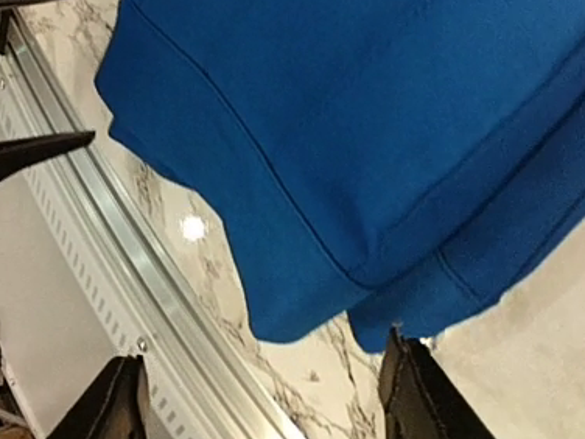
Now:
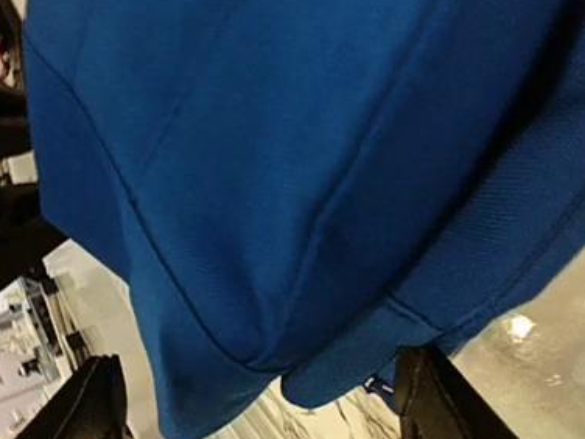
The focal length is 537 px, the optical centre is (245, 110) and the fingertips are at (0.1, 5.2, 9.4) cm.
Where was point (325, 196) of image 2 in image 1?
[436, 183]
